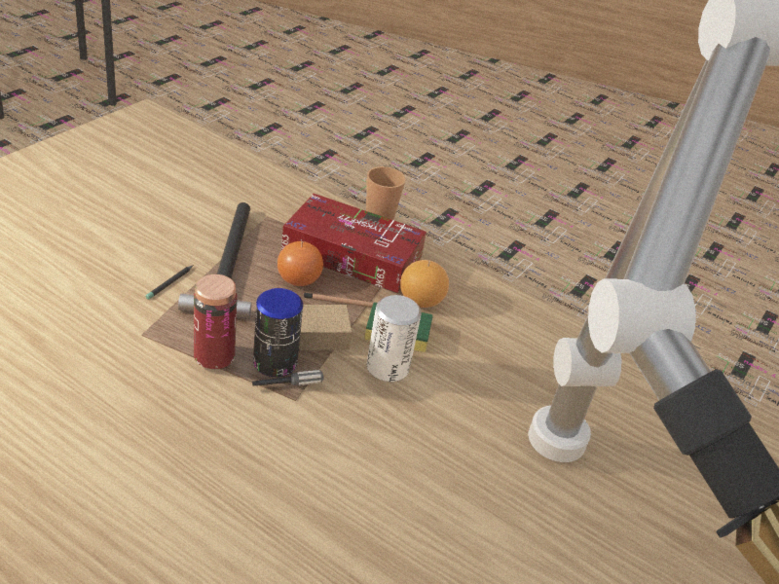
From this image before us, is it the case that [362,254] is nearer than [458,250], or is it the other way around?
[362,254]

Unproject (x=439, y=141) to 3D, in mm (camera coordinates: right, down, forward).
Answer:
(187, -562, 3254)

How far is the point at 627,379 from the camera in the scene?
4.568 ft

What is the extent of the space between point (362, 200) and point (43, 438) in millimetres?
1833

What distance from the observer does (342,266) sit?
1487mm

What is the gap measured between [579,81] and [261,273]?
276.6 centimetres

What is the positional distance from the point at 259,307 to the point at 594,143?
2.48 metres

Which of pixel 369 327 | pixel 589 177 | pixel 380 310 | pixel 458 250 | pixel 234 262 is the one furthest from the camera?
pixel 589 177

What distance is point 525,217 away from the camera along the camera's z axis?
292.9 cm

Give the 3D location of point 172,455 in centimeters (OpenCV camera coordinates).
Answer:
(-28.6, 21.5, 115.1)

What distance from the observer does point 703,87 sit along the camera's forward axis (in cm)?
79.5

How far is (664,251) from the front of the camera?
0.75 metres

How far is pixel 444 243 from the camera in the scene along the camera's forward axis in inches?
108.08

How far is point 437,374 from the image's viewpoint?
4.397 feet

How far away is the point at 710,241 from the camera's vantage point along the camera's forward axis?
9.752ft

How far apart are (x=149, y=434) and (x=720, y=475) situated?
0.75 m

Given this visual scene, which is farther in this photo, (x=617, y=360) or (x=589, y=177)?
(x=589, y=177)
